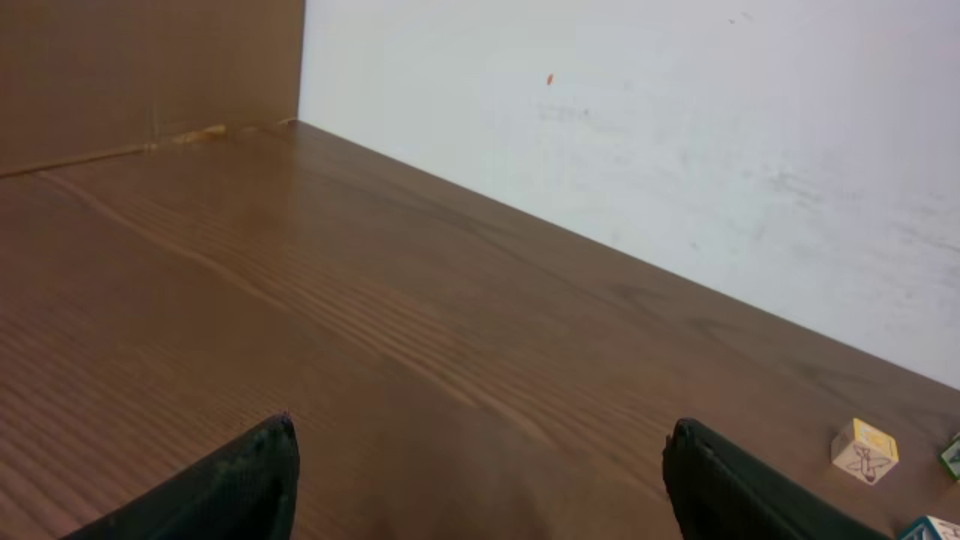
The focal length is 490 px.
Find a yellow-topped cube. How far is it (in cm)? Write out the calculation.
Pixel: (864, 455)
Endpoints: (852, 473), (878, 429)
Size in pixels = sqrt((878 - 852)**2 + (473 - 429)**2) = 51 px
Physical size ~ 4.0 cm
Depth = focal length * physical size / size in pixels = 490 * 4.0 / 51 = 38.4 cm
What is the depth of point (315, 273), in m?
0.417
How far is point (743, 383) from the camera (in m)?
0.437
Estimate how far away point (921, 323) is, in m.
0.519
